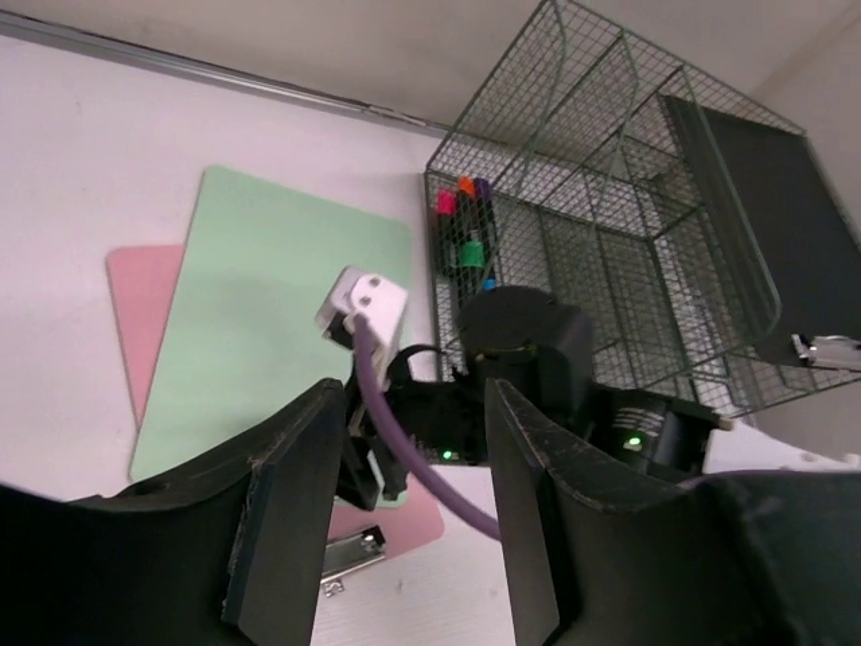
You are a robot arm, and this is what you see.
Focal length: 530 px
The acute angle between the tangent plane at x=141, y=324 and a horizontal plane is 1 deg.
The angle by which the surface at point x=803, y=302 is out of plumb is 85 deg.
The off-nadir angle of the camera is 39 deg.
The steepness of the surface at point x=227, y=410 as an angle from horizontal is 0 deg.
